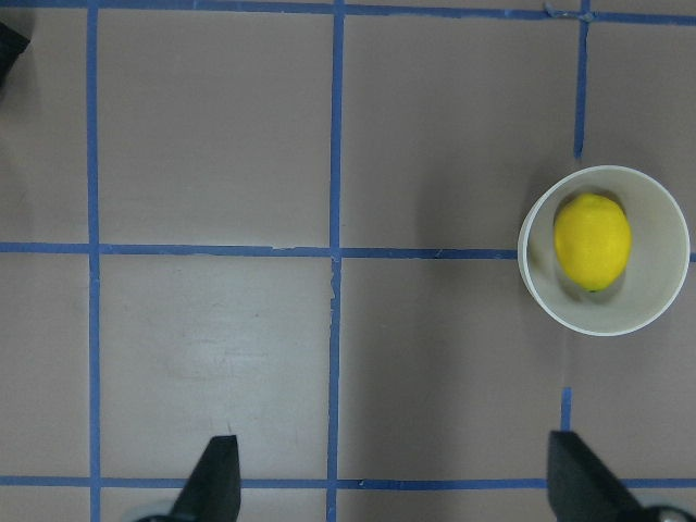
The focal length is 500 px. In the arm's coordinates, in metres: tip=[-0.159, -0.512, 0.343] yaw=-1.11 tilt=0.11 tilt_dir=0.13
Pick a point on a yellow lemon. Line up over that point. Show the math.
Yellow lemon: pixel (591, 228)
Spot straight below the gripper: (354, 316)
Error right in the image ~ 0.214 m
Error up in the image ~ 0.081 m
Image right, in the arm's axes = (cos(yaw), sin(yaw)) = (cos(-1.11), sin(-1.11)) = (0.445, -0.896)
Image up, in the arm's axes = (-sin(yaw), cos(yaw)) = (0.896, 0.445)
Move = error right * image right + error up * image up = 0.214 * (0.445, -0.896) + 0.081 * (0.896, 0.445) = (0.168, -0.156) m
Target = tip + move = (-0.159, -0.512) + (0.168, -0.156) = (0.009, -0.668) m
Distance to move = sqrt(0.168**2 + (-0.156)**2) = 0.229 m
Already lined up (within 0.02 m)? 0.229 >= 0.02, so no
